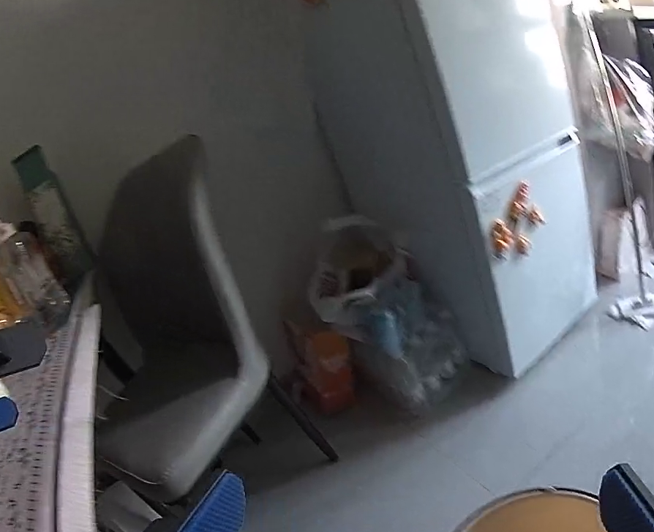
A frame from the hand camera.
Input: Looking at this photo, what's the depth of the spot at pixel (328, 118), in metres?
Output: 1.247 m
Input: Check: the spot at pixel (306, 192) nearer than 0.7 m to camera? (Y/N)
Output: N
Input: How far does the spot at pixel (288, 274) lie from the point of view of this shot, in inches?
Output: 54.4 in
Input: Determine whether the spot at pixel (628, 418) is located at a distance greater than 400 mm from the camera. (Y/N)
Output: Y
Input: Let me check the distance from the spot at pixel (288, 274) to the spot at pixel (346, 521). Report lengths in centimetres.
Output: 73.6 cm
